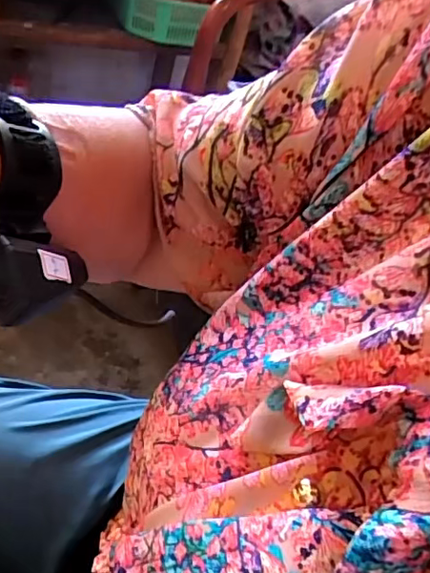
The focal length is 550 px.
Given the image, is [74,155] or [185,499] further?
[74,155]

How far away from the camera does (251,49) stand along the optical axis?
61.87 inches

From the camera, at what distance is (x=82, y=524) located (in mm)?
369

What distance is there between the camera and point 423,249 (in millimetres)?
210

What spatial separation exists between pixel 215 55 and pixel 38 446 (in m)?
1.023

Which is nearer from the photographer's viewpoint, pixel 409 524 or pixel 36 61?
pixel 409 524

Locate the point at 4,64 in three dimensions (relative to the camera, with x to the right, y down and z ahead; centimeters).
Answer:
(-52.0, -52.4, 136.3)

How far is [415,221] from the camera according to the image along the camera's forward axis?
228 mm

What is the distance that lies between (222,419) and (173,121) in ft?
0.585

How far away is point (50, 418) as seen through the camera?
1.304 ft

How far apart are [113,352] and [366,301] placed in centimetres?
96.3

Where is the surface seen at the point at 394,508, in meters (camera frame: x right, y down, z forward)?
(0.050, 0.065, 0.161)

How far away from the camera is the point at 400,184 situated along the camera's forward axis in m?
0.225

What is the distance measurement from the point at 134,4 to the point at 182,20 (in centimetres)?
10.7

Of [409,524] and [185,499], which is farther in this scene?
[185,499]

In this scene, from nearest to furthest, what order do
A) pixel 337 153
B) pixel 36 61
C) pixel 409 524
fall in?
pixel 409 524 → pixel 337 153 → pixel 36 61

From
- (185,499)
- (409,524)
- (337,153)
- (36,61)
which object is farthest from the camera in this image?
(36,61)

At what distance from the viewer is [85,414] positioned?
0.414 m

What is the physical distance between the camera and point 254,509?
0.206 m

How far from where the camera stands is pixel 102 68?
1673 millimetres

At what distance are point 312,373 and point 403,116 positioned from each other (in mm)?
100

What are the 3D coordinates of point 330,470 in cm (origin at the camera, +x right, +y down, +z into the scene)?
(4.0, 6.7, 19.9)

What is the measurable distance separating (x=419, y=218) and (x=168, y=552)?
158mm
